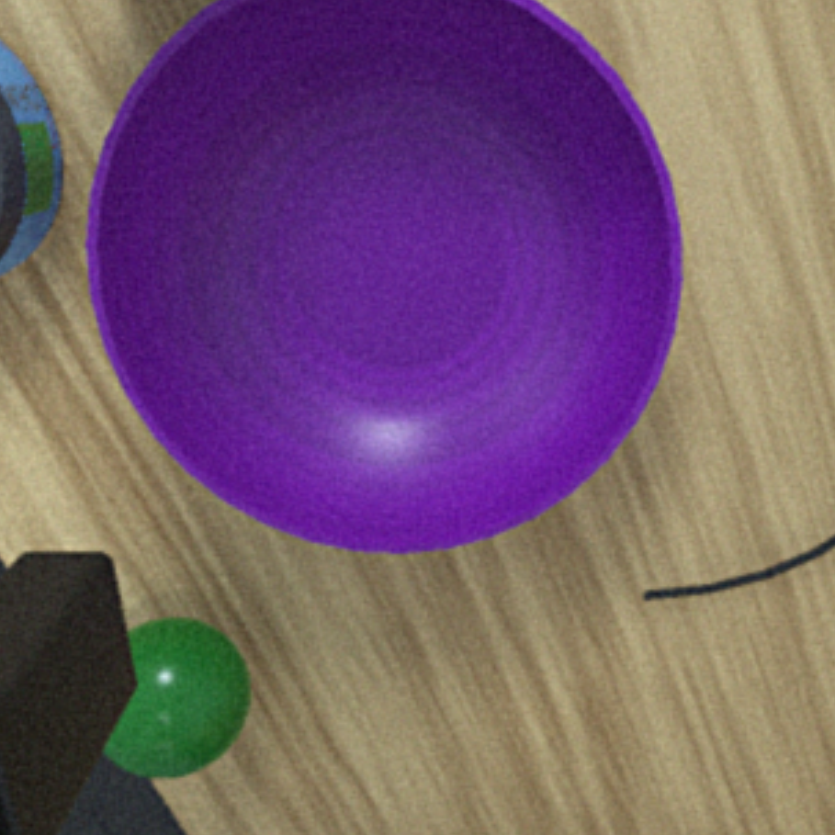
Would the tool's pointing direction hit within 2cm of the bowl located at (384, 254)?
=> no
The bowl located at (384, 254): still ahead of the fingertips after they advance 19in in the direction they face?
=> no
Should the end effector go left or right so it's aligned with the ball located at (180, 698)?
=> The ball located at (180, 698) is positioned to the gripper's left.
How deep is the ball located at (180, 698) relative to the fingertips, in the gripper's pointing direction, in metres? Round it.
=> The forward distance from the fingertips along the gripper's axis to the ball located at (180, 698) is 0.16m.
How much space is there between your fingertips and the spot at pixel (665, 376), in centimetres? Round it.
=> Measured from the fingertips, the spot at pixel (665, 376) is 23cm away.
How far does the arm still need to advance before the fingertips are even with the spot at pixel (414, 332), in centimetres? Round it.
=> For the fingertips to be even with the spot at pixel (414, 332), the arm must advance 21cm.
